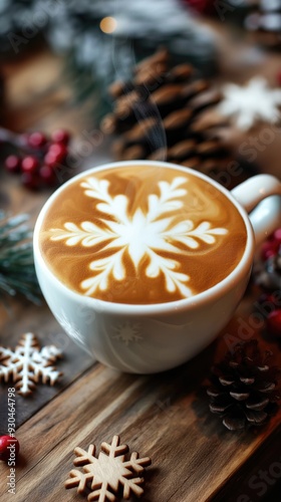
Order the berry cluster at pixel (38, 158) and the cup rim by distance to the camera: which is closest? The cup rim
Order pixel (40, 180) and pixel (132, 206) by distance to the camera: which is closest? Pixel (132, 206)
Order pixel (209, 164) and pixel (91, 410) by distance to the camera: which is closest? Pixel (91, 410)
